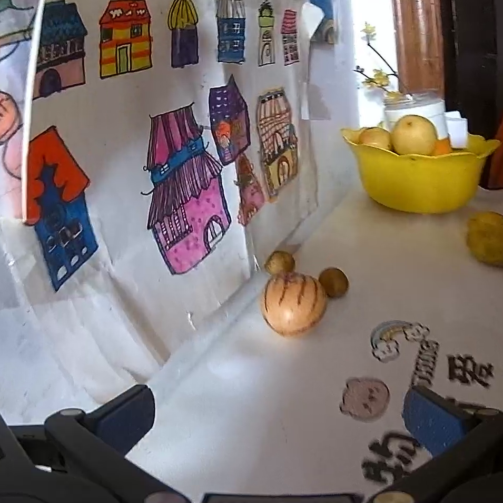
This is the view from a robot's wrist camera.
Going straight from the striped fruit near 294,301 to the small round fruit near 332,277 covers 7.2 centimetres.
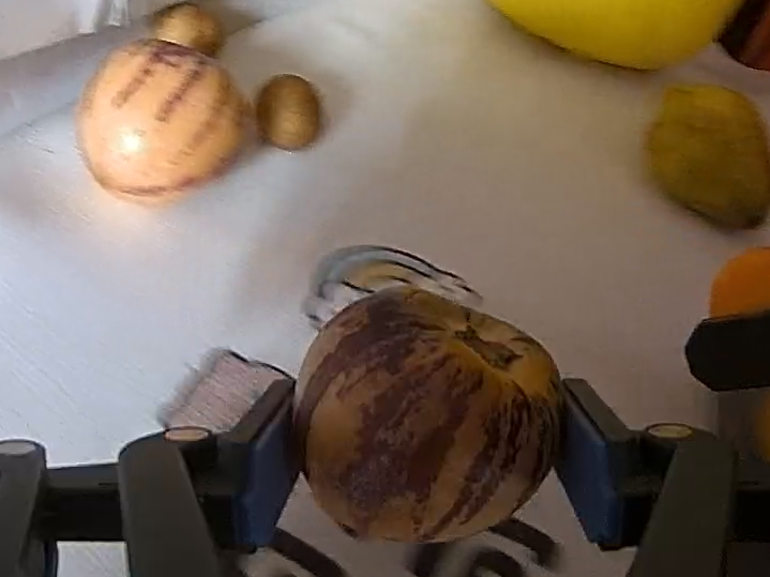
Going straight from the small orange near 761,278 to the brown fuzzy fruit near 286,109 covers 17.0 centimetres.
